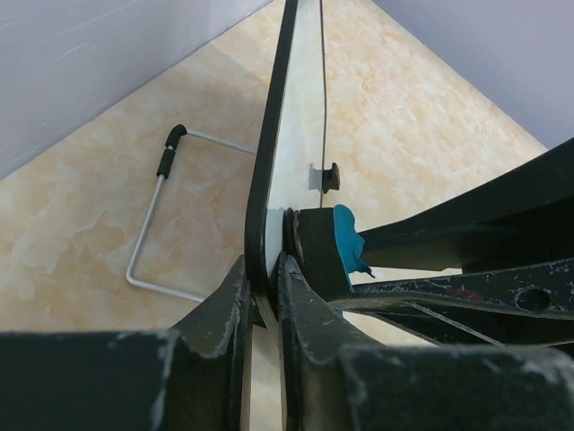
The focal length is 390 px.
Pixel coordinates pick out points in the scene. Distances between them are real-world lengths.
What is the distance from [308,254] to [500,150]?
597mm

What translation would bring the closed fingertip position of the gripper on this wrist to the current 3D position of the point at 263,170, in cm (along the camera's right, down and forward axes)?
(0.1, -3.4, -2.4)

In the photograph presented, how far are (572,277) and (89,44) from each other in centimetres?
30.8

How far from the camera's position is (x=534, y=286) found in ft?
0.423

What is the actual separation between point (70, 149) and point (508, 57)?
2.474 ft

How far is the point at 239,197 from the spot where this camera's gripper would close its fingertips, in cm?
21.2

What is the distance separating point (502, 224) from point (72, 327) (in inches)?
9.89

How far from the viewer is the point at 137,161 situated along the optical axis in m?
0.323

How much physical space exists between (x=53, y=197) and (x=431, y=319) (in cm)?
26.6

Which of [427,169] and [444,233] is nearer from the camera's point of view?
[444,233]

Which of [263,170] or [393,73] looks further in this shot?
[393,73]

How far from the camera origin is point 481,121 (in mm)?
642

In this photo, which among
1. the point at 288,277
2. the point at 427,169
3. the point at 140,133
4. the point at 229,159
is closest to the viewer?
the point at 288,277

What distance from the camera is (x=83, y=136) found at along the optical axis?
0.310 m

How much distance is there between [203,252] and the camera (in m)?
0.312

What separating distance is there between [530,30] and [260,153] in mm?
762

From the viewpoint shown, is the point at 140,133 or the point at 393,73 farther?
the point at 393,73

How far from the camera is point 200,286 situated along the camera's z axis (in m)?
0.297

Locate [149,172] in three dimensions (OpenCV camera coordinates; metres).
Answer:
(-0.117, -0.036, 0.323)

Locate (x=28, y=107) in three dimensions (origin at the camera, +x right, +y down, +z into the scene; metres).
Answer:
(-0.178, -0.074, 0.254)

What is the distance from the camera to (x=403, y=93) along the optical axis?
576mm

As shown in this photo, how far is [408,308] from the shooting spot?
0.527 feet

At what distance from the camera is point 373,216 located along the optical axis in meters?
0.424

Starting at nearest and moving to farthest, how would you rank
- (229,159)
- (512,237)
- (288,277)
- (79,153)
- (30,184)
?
(288,277) < (512,237) < (30,184) < (79,153) < (229,159)

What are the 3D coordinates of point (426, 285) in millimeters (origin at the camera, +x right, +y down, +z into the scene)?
(52, 26, 148)

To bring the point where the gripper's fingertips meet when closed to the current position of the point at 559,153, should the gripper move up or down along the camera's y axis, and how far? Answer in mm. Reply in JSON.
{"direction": "up", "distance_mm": 41}

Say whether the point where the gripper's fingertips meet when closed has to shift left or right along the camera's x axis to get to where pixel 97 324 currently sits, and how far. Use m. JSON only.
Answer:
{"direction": "left", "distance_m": 0.119}
